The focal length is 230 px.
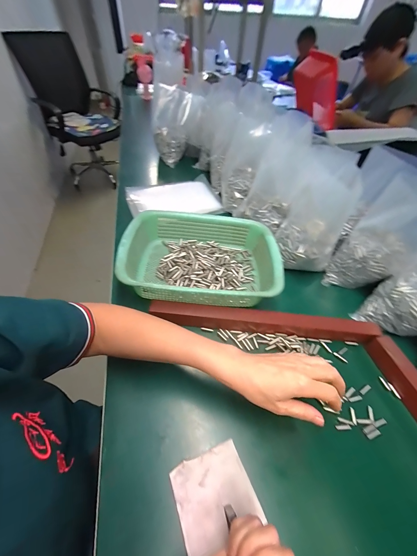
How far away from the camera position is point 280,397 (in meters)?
0.250

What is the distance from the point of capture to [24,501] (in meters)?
0.160

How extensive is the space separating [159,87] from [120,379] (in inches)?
31.38

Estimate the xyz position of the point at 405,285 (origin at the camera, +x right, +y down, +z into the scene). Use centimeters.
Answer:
(34.4, 1.3, 39.5)

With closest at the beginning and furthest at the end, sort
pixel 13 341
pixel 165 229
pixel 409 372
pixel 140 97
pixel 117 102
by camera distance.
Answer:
1. pixel 13 341
2. pixel 409 372
3. pixel 165 229
4. pixel 140 97
5. pixel 117 102

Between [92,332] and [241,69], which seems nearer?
[92,332]

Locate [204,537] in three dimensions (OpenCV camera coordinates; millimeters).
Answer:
(-4, 277, 242)

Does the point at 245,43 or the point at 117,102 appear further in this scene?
the point at 117,102

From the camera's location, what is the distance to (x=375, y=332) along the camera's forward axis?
396 mm

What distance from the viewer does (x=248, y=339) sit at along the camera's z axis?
40.2 centimetres

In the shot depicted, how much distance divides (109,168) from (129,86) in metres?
0.851

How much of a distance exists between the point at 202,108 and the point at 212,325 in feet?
2.174

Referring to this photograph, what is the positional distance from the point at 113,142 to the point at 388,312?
6.751ft

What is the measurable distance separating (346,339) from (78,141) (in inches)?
77.05

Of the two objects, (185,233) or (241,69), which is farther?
(241,69)

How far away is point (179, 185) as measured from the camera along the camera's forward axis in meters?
0.684

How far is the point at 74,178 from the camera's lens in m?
1.848

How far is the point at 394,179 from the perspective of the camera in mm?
403

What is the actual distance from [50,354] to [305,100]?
129.6 centimetres

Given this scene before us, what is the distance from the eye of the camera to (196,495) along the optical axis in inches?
10.37

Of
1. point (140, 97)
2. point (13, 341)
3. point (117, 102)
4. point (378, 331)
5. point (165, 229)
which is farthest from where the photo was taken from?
point (117, 102)

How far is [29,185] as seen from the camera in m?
1.087

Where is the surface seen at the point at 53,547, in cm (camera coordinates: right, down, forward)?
(-12.0, 20.8, 17.5)
